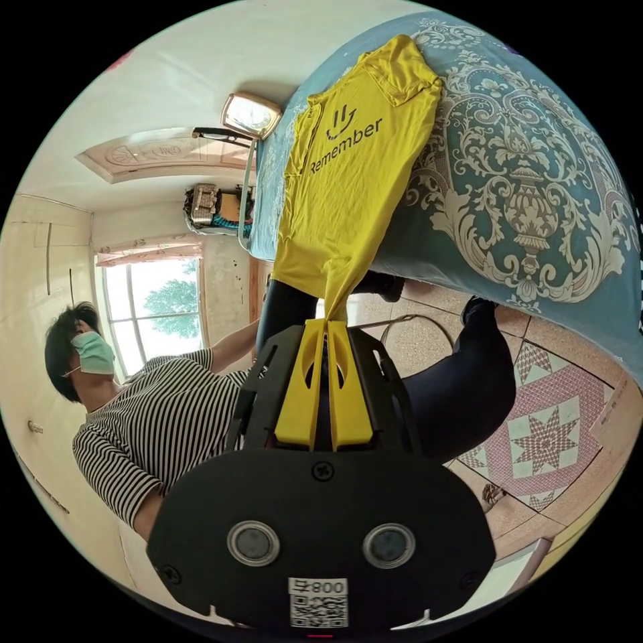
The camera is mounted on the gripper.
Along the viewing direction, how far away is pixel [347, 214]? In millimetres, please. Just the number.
438
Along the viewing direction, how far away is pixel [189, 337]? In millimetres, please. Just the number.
3756
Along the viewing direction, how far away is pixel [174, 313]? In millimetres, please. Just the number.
3426
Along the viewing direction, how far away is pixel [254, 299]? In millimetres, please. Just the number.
4097
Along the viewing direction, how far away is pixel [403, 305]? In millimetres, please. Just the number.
1063
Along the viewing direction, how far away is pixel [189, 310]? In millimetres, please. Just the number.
3560
